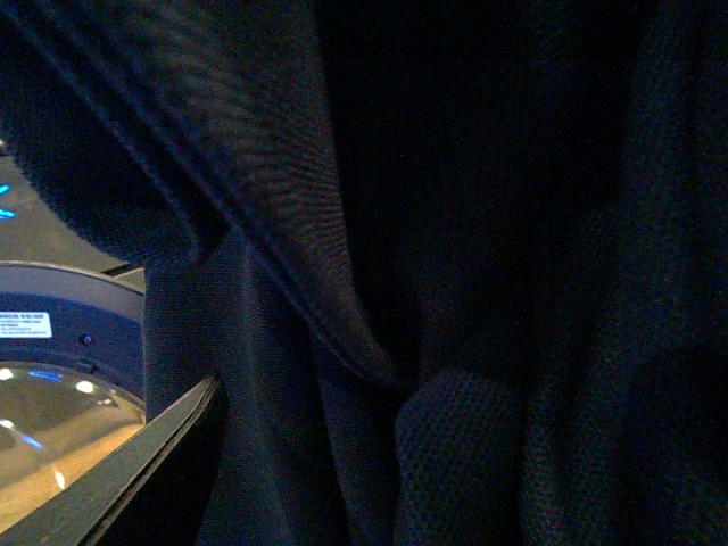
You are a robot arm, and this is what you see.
> i need the depth for pixel x=573, y=530
(Unit: m) A rough figure will do.
0.07 meters
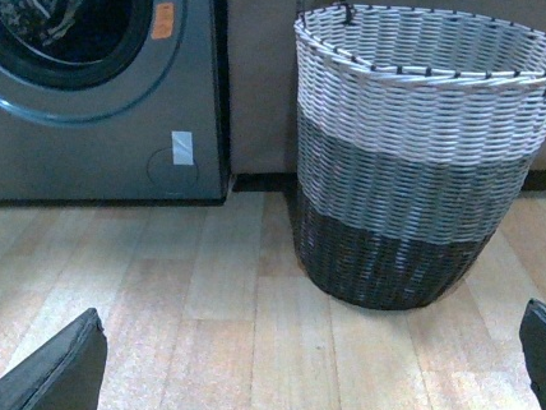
> i need the depth for pixel x=320, y=327
(Unit: m) A rough figure will do.
0.85 meters
